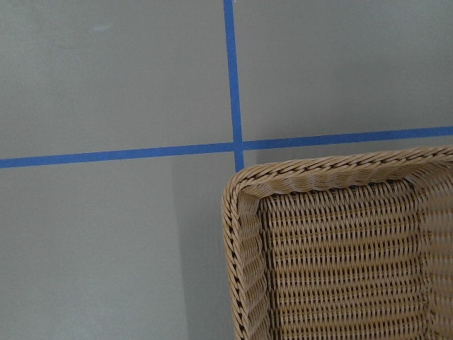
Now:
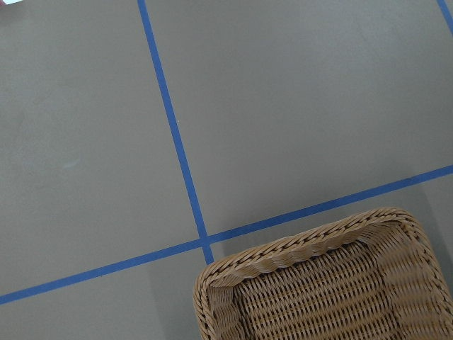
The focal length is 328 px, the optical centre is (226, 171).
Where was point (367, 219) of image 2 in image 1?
[433, 155]
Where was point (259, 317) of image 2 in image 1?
[281, 234]
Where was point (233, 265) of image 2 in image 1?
[272, 174]
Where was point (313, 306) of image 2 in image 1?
[339, 235]
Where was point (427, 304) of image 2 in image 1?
out of view
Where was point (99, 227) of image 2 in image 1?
[125, 107]
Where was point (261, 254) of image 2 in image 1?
[306, 168]
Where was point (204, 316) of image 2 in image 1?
[230, 219]
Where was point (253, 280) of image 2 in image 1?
[282, 196]
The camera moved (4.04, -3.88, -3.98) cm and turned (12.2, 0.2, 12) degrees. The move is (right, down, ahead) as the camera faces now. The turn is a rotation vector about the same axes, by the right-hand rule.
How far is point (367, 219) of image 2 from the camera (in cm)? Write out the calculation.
Match in image 1: (433, 155)
Lens distortion: small
Corrected for the turn = (433, 155) rotated by (-12.2, -0.2, -12) degrees = (431, 182)
Shift in x = 431 - 367 = 64 px
Pixels from centre = 431 - 226 = 205 px
Depth = (focal length × move right - pixels from centre × move ahead) / shift = (328 × 4.04 - 205 × (-3.98)) / 64 = (1325.12 - (-815.9)) / 64 = 2141.02 / 64 = 33.5 cm
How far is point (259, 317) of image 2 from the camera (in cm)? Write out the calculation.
Match in image 1: (281, 234)
Lens distortion: small
Corrected for the turn = (281, 234) rotated by (-12.2, -0.2, -12) degrees = (303, 296)
Shift in x = 303 - 259 = 44 px
Pixels from centre = 303 - 226 = 77 px
Depth = (focal length × move right - pixels from centre × move ahead) / shift = (328 × 4.04 - 77 × (-3.98)) / 44 = (1325.12 - (-306.46)) / 44 = 1631.58 / 44 = 37.1 cm
